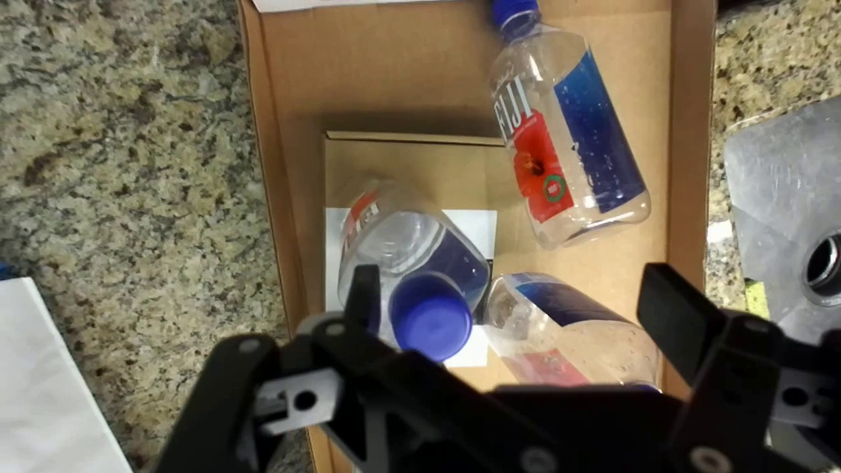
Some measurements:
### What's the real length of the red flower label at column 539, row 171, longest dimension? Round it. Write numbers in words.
Six centimetres.

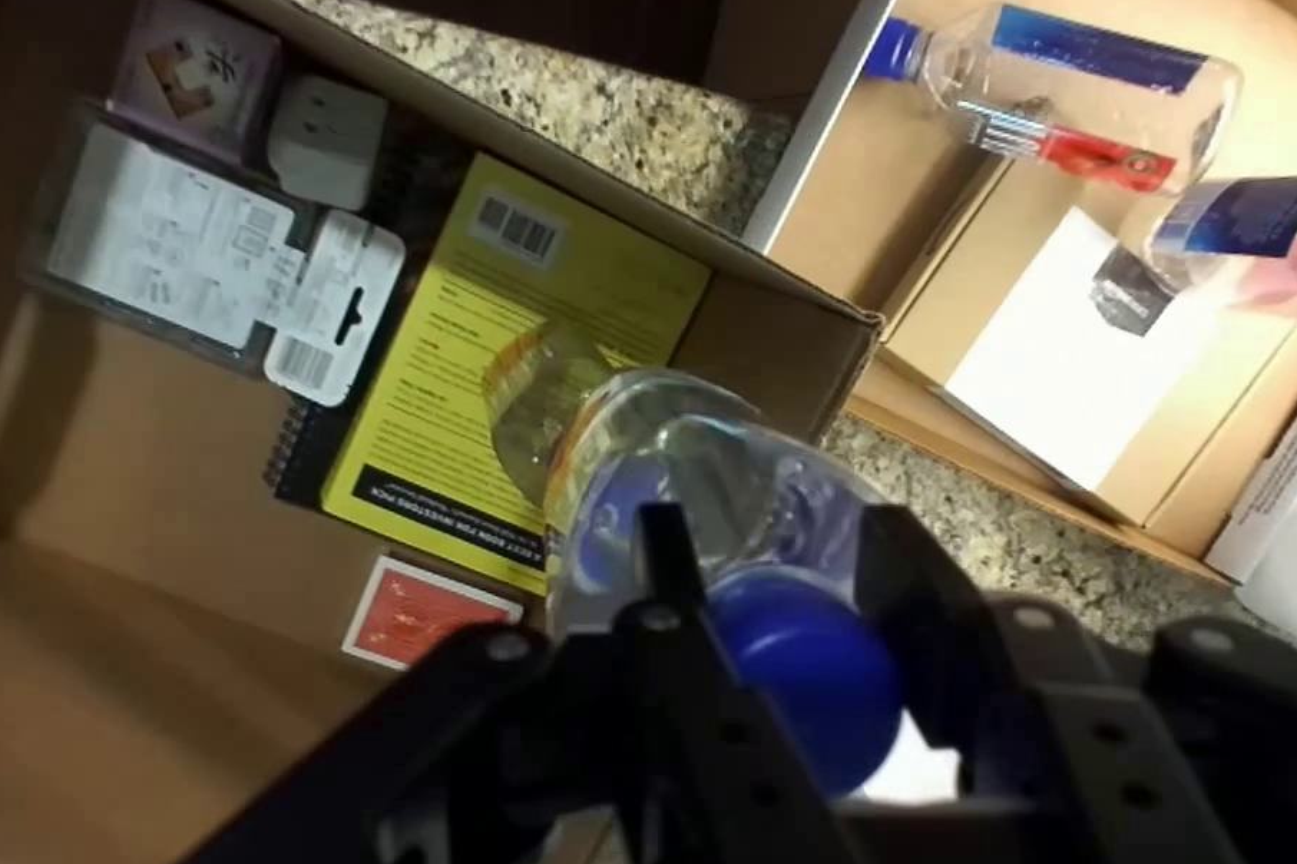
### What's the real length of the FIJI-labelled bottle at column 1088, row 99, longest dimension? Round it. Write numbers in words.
Eighteen centimetres.

